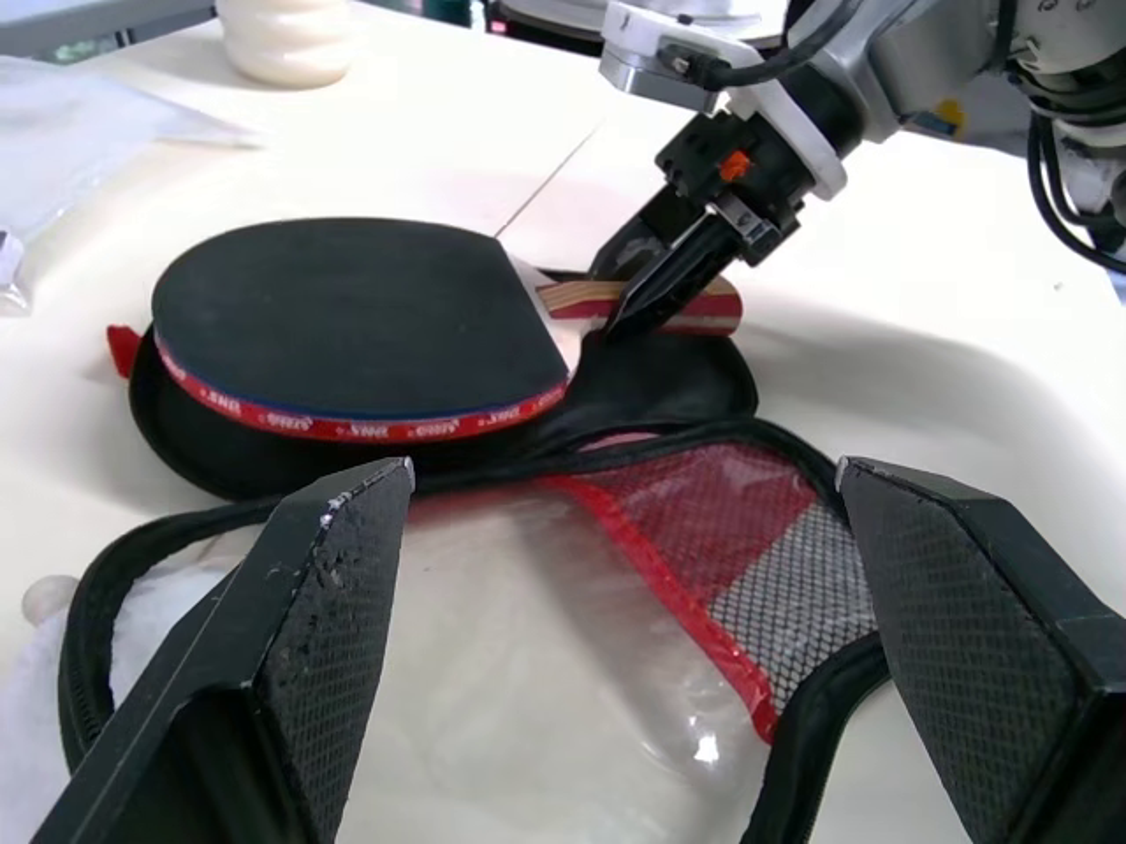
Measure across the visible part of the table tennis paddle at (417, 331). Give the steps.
Real size ≈ 16.7 cm
Opposite edges: (153, 331), (590, 331)
Apparent size = 590 − 153 = 437 px
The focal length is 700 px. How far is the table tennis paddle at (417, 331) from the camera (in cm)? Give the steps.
Distance = focal length × real size / apparent size = 700 × 16.7 / 437 = 26.8 cm
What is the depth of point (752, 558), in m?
0.254
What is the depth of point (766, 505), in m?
0.276
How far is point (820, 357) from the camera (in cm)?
36.7
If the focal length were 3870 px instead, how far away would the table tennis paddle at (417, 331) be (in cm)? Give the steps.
Distance = focal length × real size / apparent size = 3870 × 16.7 / 437 = 147.9 cm
